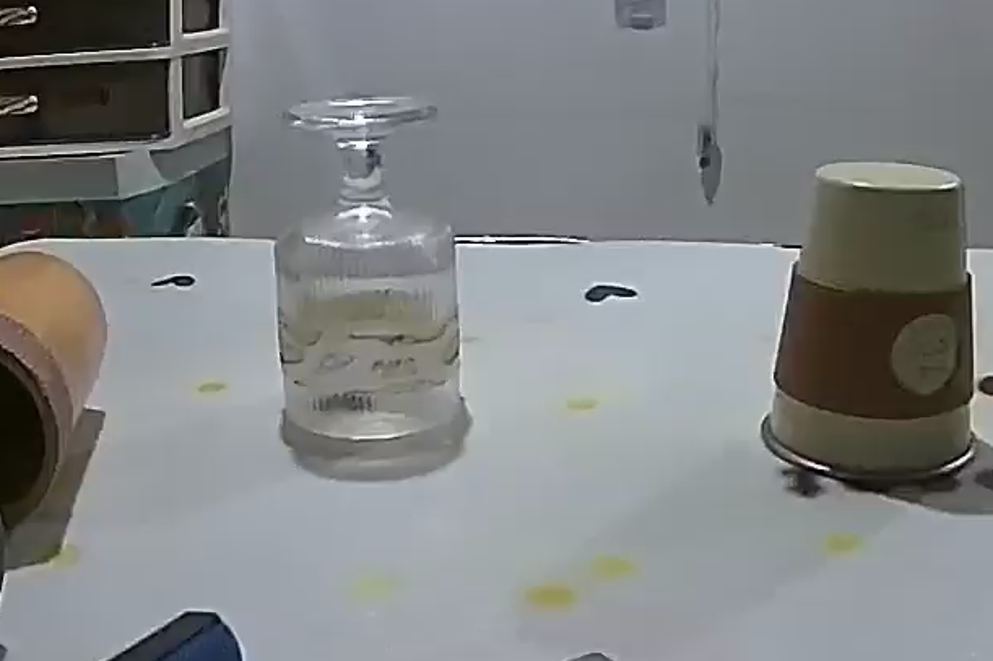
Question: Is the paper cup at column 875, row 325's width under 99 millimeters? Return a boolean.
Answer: true

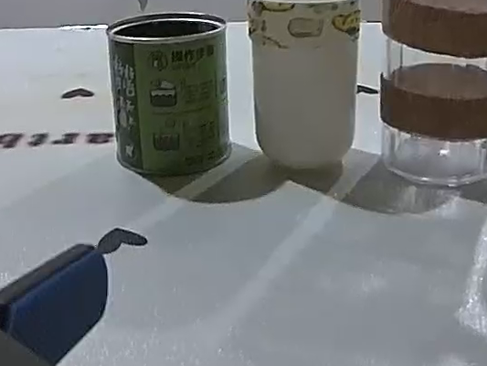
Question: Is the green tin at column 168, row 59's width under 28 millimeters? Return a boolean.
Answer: false

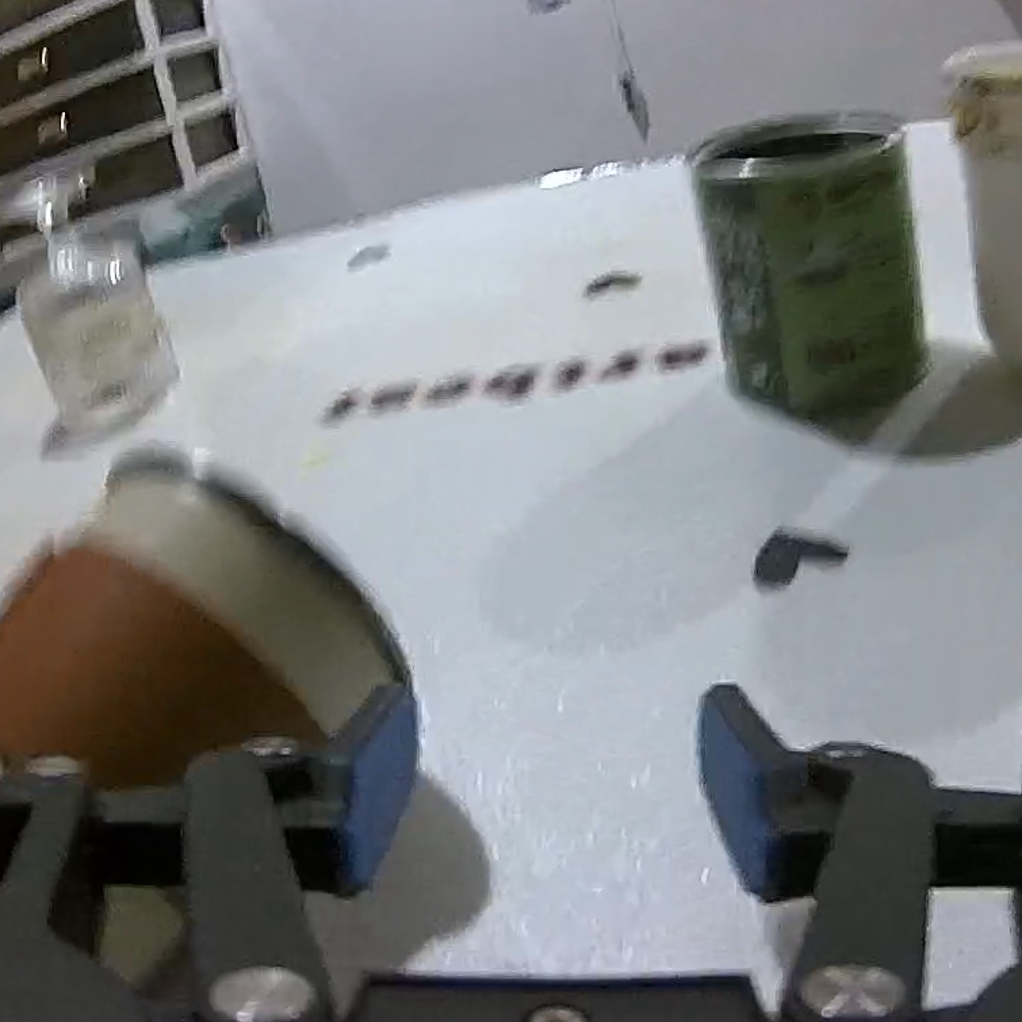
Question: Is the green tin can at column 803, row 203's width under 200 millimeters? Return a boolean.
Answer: true

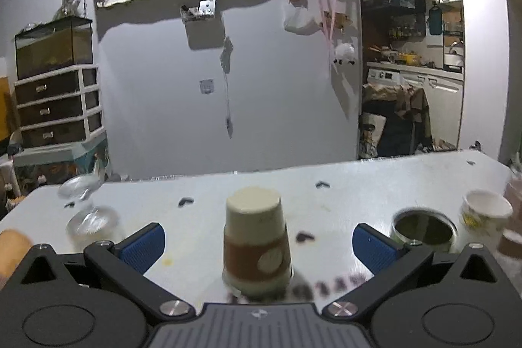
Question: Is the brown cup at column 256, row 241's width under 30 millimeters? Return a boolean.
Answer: false

